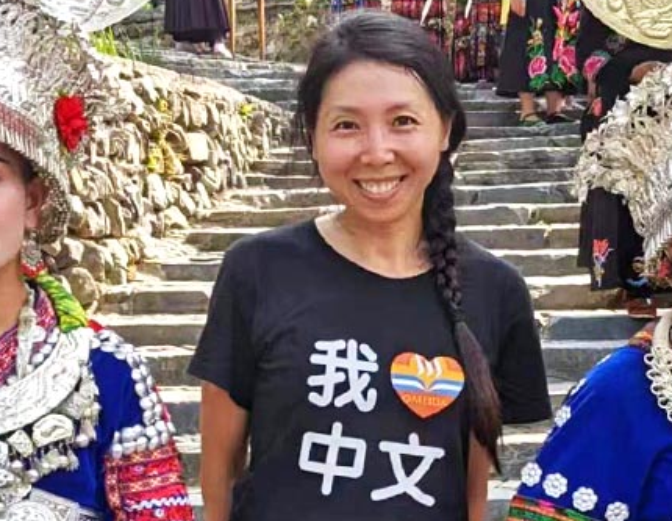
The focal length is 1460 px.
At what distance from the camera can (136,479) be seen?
226 centimetres

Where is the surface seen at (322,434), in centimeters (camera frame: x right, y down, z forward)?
(-2, 28, 234)

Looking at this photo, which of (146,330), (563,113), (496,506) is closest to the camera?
(496,506)

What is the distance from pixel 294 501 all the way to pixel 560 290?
16.8 ft

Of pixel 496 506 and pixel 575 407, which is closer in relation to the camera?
pixel 575 407

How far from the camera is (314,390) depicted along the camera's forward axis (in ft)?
7.71

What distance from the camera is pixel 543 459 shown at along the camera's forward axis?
2334 millimetres

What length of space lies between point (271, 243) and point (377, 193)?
0.70ft

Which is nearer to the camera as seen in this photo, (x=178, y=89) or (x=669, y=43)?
(x=669, y=43)

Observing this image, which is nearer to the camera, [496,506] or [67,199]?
[67,199]

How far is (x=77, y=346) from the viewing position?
90.7 inches

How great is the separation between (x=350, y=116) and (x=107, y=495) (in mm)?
719

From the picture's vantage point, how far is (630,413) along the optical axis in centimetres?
231

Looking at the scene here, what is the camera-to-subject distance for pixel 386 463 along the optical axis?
7.67 feet

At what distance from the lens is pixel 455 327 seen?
239 cm

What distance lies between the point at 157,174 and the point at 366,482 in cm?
662

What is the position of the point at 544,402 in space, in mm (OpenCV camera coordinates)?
(362, 247, 2544)

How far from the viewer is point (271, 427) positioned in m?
2.38

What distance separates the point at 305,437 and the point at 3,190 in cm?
62

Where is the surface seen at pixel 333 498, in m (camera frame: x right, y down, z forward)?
(0.00, 0.37, 2.32)

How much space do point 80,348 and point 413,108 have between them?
663 mm

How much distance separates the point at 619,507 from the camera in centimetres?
227

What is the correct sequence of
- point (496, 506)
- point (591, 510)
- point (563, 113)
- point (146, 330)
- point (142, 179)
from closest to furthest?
point (591, 510) < point (496, 506) < point (146, 330) < point (142, 179) < point (563, 113)
